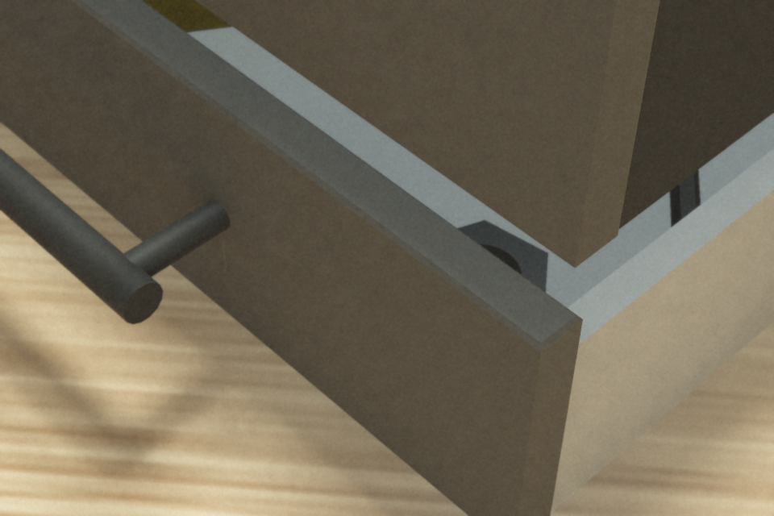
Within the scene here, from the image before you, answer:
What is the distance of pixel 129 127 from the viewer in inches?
14.97

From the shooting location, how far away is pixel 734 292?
0.36 meters

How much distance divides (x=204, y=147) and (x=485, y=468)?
0.10 meters

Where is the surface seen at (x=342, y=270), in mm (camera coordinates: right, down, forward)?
(-10, 3, 338)

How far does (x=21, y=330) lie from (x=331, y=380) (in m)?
0.09

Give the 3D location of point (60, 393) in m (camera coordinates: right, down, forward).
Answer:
(-0.081, 0.033, 0.394)

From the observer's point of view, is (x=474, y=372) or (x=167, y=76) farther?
(x=167, y=76)

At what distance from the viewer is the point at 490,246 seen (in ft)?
1.27

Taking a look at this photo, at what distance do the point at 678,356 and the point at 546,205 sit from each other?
0.09m

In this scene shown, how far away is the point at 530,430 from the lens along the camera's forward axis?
31.6cm

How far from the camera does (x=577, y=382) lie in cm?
32.5

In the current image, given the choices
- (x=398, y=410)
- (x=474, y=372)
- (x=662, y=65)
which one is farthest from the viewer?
(x=398, y=410)

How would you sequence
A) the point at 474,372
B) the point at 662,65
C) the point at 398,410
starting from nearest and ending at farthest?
the point at 662,65, the point at 474,372, the point at 398,410

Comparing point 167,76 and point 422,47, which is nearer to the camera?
point 422,47

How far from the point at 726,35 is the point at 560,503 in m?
0.12

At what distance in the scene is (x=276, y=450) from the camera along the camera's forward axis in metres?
0.38

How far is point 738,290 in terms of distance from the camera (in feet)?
1.20

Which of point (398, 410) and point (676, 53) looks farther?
point (398, 410)

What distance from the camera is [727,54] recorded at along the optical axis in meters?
0.29

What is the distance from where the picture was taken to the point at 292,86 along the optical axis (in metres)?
0.45

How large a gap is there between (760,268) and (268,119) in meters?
0.12

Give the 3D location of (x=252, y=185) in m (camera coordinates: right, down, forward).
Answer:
(-0.029, -0.016, 0.349)

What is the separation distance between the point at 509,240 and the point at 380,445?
2.31 inches
